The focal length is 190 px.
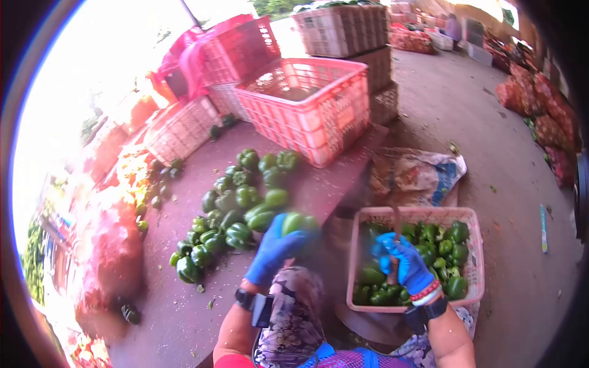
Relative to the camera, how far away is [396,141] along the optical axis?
1.174 meters

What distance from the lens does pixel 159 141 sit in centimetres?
84.1

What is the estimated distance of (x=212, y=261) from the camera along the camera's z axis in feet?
1.954

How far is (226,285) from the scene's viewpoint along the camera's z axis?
55.0cm

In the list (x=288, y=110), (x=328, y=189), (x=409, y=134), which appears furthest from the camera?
(x=409, y=134)

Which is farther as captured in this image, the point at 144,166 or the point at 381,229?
the point at 144,166

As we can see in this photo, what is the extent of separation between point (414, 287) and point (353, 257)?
28.8 centimetres

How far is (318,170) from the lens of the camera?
701mm

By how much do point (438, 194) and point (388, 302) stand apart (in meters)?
0.698

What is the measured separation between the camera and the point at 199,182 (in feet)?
2.929

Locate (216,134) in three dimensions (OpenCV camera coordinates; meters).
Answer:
(-0.515, -0.379, 1.027)

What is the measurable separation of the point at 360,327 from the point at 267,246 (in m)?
0.630

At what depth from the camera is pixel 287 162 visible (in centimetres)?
67.5

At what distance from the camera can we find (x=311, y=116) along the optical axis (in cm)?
52.0

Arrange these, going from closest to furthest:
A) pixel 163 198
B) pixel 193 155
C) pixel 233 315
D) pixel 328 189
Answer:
pixel 233 315 < pixel 328 189 < pixel 163 198 < pixel 193 155

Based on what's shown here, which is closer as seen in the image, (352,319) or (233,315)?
(233,315)

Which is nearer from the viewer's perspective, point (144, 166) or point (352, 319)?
point (352, 319)

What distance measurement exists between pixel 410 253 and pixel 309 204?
1.229 feet

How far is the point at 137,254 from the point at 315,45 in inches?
55.51

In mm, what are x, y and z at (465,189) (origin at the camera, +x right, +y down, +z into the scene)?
(997, -43, 820)

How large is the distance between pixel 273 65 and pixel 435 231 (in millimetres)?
1081

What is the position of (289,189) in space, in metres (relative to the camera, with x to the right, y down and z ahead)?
(-0.041, -0.026, 0.692)

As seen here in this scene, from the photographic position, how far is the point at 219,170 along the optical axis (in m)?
0.873
